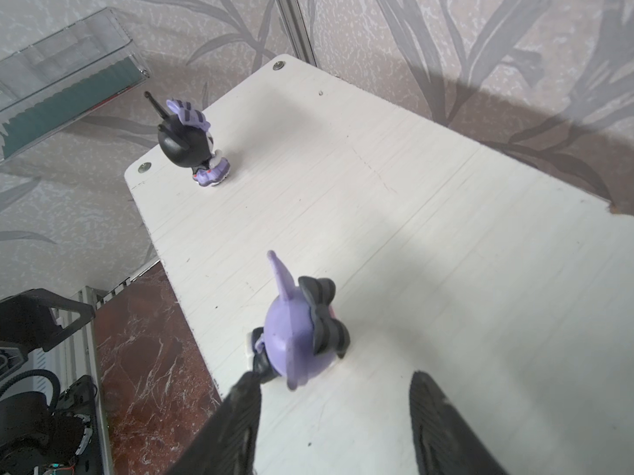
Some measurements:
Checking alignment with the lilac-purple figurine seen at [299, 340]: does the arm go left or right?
left
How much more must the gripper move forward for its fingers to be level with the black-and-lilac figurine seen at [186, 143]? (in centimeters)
13.0
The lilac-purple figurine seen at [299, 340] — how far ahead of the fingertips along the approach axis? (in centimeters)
1.9
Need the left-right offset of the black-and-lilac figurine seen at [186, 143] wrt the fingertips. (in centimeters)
9.1 to the left
